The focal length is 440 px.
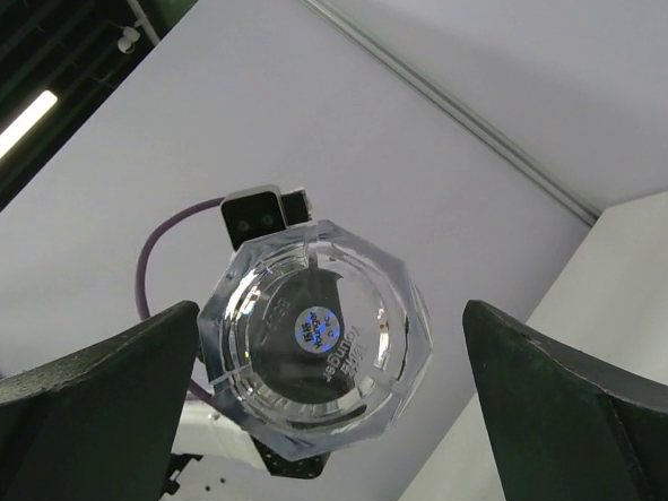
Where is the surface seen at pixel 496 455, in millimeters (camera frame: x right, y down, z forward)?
(44, 55, 118)

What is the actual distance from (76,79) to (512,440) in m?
3.219

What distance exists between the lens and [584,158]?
0.788 metres

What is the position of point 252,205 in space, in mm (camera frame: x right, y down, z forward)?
(-57, -32, 313)

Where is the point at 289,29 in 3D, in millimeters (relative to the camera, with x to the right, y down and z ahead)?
(-93, -467, 933)

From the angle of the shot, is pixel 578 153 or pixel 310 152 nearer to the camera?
pixel 578 153

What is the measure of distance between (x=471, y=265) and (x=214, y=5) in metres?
0.768

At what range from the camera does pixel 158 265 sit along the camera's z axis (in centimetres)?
87.5

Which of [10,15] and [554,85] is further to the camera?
[10,15]

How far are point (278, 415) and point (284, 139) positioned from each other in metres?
0.835

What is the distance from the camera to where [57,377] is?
0.086 metres

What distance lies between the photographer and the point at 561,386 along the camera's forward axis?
0.081m

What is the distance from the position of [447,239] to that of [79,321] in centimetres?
74.1

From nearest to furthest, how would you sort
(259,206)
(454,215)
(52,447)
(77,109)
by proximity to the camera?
(52,447) < (259,206) < (454,215) < (77,109)

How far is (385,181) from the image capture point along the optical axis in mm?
909

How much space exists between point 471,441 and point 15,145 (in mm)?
2863

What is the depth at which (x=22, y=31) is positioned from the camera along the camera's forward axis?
227.7 cm

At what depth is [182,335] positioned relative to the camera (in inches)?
5.27

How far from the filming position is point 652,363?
48.7 centimetres

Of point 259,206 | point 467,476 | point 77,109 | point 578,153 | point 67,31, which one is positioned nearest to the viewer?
point 259,206

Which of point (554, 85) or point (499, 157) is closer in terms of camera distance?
point (554, 85)

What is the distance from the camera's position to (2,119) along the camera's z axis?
2.483 meters

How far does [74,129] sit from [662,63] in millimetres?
3010
